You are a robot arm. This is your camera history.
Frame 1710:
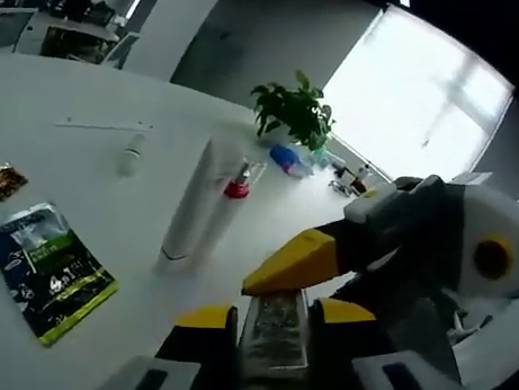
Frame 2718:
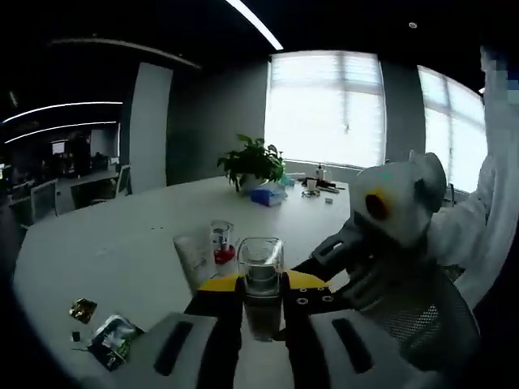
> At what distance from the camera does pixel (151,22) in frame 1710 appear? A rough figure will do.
197 cm
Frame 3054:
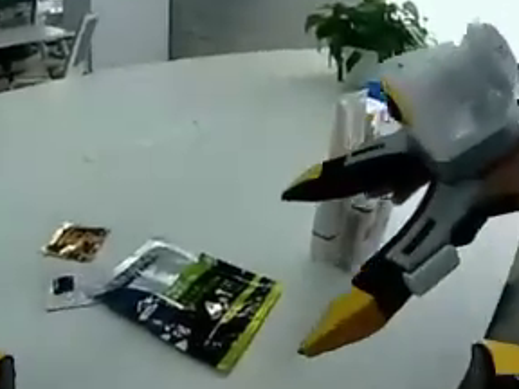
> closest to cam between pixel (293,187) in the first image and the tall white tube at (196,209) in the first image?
the tall white tube at (196,209) in the first image
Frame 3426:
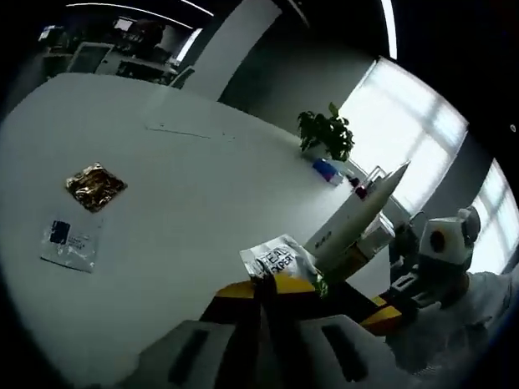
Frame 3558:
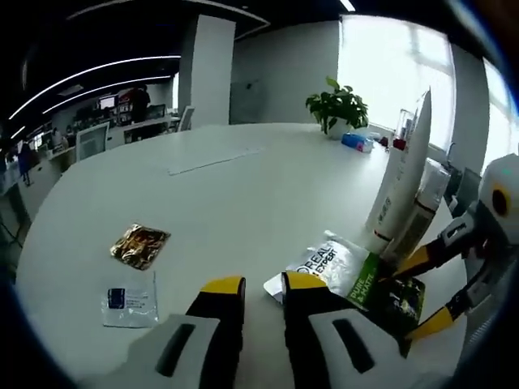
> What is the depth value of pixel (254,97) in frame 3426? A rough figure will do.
298 cm
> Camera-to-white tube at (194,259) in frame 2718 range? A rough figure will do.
17 cm
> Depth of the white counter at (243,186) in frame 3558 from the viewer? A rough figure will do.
30 cm
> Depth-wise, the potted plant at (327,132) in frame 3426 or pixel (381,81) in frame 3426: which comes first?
the potted plant at (327,132) in frame 3426
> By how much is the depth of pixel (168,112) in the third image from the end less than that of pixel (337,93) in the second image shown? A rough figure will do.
116 cm
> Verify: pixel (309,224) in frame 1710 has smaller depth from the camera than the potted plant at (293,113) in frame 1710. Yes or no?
yes
